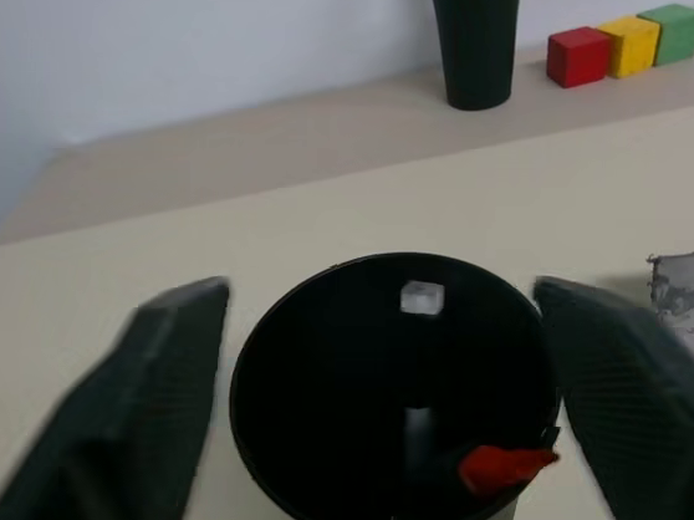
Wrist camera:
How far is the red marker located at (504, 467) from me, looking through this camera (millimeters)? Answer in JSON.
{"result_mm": 93}
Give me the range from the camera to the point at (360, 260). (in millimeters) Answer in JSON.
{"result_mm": 154}
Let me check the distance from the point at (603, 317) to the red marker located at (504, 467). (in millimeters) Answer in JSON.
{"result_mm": 36}
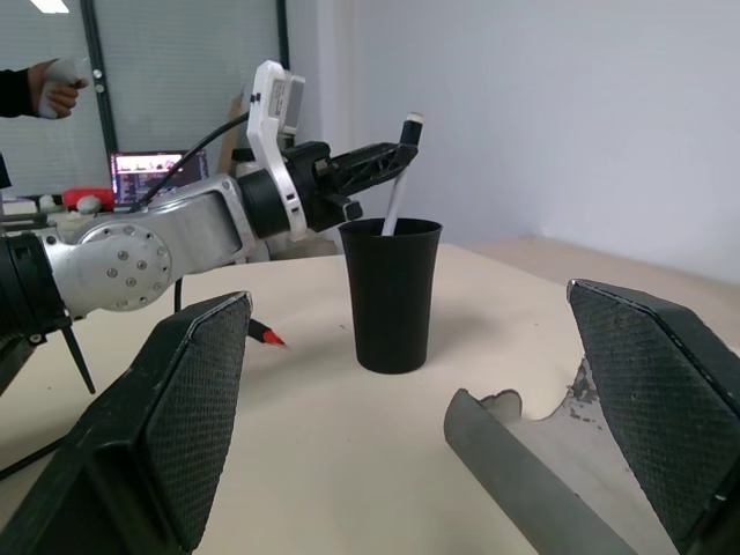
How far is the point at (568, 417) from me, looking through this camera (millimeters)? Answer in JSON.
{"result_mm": 297}
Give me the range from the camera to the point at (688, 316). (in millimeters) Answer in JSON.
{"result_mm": 73}
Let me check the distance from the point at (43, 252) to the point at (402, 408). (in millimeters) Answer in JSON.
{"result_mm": 242}
